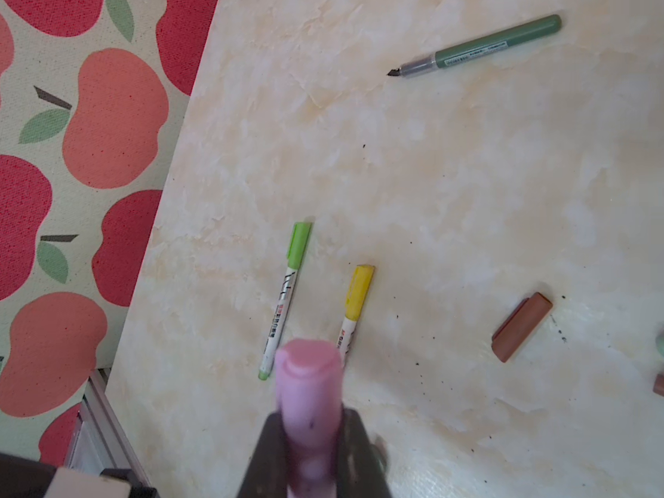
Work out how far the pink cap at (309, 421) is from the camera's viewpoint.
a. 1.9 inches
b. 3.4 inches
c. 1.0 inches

b

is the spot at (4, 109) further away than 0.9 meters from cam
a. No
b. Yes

a

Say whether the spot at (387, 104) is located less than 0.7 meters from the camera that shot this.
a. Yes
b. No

a

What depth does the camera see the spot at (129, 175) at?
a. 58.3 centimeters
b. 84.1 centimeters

a

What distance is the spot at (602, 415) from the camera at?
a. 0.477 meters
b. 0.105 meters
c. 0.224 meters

c

